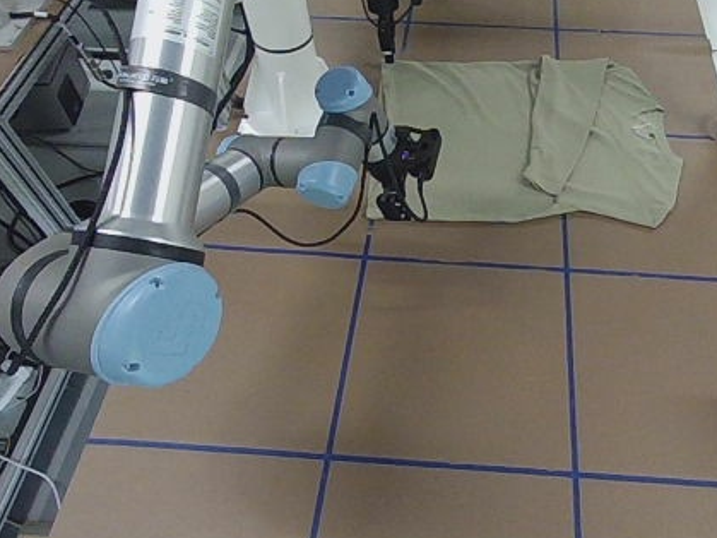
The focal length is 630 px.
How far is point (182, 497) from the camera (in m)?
0.985
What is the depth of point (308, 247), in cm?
127.3
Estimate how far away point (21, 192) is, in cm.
170.1
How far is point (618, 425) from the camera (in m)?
1.056
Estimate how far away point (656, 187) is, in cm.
136.2
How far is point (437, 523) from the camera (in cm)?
96.3
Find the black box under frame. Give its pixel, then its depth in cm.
(48, 107), 238.6 cm
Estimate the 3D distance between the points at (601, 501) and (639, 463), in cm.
9.2
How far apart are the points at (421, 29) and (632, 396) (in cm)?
113.4
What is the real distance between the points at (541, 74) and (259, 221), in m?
0.767
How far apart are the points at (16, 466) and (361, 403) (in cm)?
127.2
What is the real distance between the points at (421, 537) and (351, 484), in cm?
13.9
